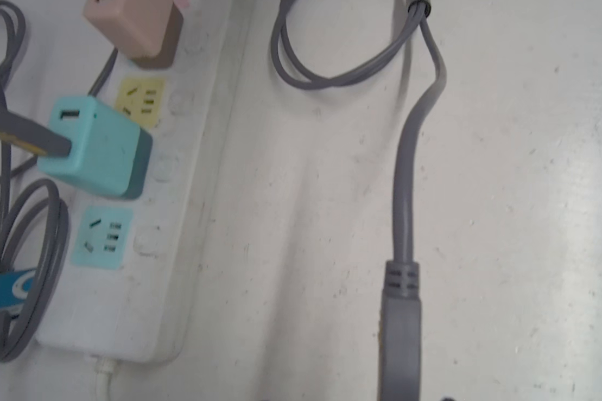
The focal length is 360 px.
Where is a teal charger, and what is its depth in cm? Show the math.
Pixel: (105, 164)
Edge pixels: (85, 190), (109, 107)
Size in the image = sqrt((109 - 85)^2 + (190 - 107)^2) = 86 px
True size ≈ 4.5 cm
Depth = focal length * true size / size in the image = 360 * 4.5 / 86 = 18.8 cm
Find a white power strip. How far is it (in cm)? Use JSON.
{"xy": [119, 307], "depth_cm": 21.4}
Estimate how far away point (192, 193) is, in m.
0.232
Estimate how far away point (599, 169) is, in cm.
20.5
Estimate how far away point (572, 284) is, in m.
0.194
